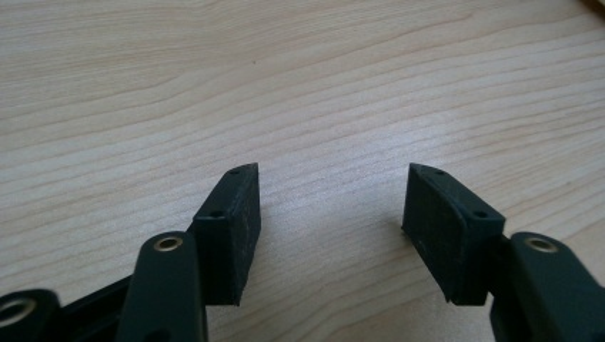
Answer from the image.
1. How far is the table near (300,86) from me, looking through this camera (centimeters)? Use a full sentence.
From the lens, the table near (300,86) is about 14.0 centimeters away.
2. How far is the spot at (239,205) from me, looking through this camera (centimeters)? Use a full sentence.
From the lens, the spot at (239,205) is about 7.2 centimeters away.
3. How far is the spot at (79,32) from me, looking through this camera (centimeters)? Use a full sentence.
From the lens, the spot at (79,32) is about 15.5 centimeters away.
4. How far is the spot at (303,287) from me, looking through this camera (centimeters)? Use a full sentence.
From the lens, the spot at (303,287) is about 10.0 centimeters away.
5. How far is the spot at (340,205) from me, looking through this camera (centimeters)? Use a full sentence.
From the lens, the spot at (340,205) is about 11.3 centimeters away.
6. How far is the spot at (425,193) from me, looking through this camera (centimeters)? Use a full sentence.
From the lens, the spot at (425,193) is about 8.2 centimeters away.
